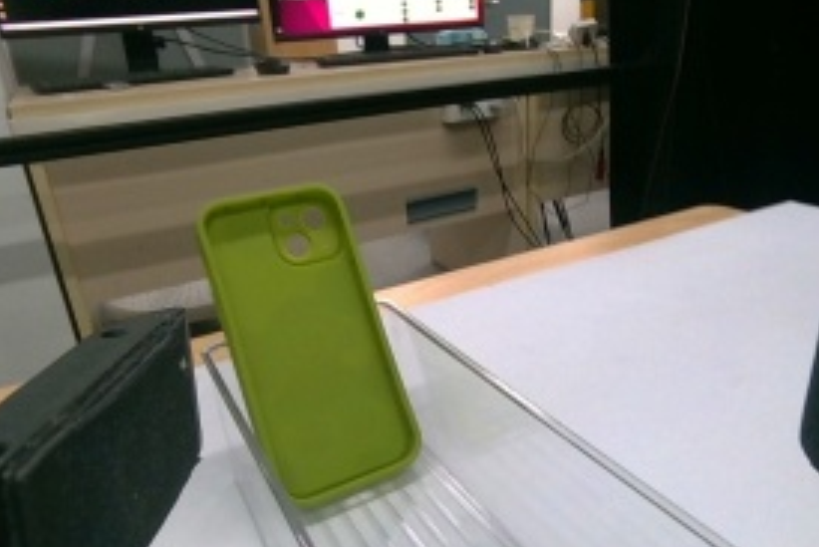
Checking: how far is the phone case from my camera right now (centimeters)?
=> I'd estimate 32.2 cm.
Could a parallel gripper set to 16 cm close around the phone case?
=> yes
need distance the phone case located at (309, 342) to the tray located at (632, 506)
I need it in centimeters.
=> The distance is about 17.7 cm.
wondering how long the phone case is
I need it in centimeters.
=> About 15.1 cm.
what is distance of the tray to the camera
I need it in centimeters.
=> Its depth is about 20.1 cm.
